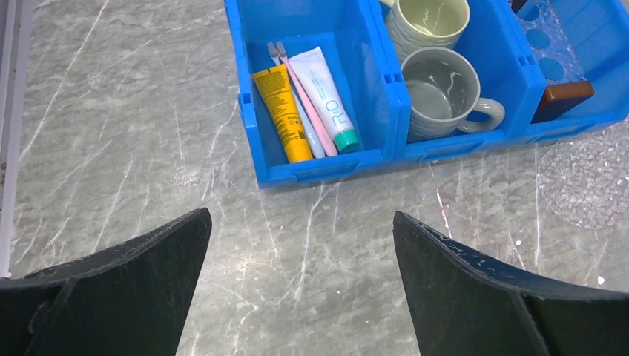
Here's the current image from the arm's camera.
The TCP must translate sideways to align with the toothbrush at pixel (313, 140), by 0.4 cm right.
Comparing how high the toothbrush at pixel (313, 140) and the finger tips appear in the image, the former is higher.
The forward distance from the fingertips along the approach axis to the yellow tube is 28.7 cm.
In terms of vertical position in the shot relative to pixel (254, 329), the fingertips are further up.
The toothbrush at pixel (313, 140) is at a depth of 40.2 cm.
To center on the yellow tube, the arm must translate left.
